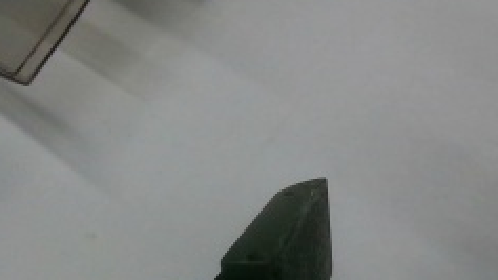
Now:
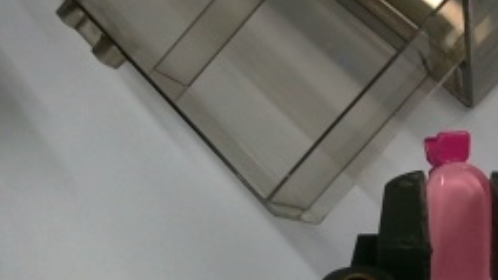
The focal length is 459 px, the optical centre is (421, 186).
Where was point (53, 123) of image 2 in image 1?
out of view
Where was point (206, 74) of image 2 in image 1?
out of view
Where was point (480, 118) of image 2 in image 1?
[218, 3]
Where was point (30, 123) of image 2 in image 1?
out of view
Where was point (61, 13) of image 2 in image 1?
out of view
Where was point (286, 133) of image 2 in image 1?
hidden
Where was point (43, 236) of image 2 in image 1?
out of view
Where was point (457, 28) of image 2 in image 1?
out of view
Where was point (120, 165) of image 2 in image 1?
out of view
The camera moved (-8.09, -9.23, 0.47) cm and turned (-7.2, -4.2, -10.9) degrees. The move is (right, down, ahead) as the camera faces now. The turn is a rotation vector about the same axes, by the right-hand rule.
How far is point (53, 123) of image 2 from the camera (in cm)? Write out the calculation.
Match in image 1: out of view, so can't triangulate
Depth ≈ 22.3 cm
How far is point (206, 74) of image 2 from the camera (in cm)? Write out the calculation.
Match in image 1: out of view, so can't triangulate
Depth ≈ 21.6 cm
